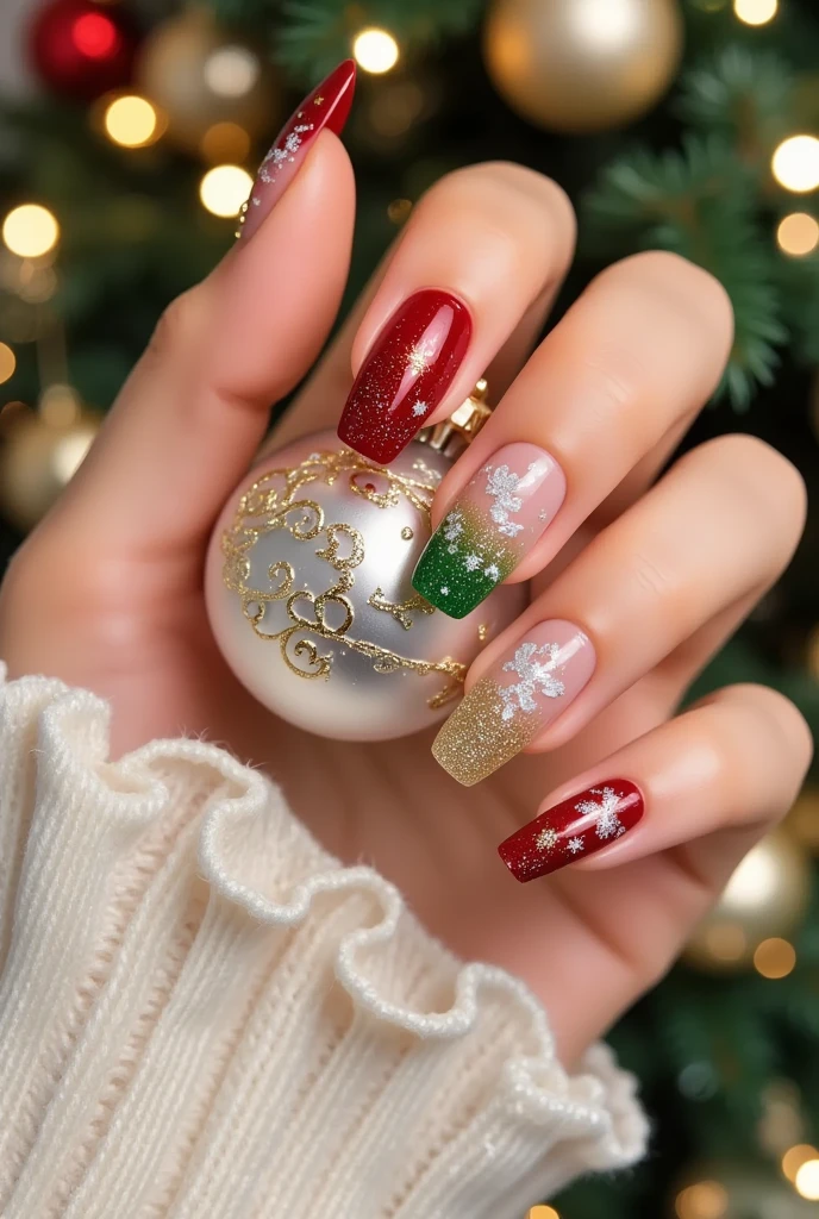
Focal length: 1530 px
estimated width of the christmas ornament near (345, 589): 4 centimeters
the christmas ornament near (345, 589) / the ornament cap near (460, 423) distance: 3 centimeters
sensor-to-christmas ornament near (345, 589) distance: 20 centimeters
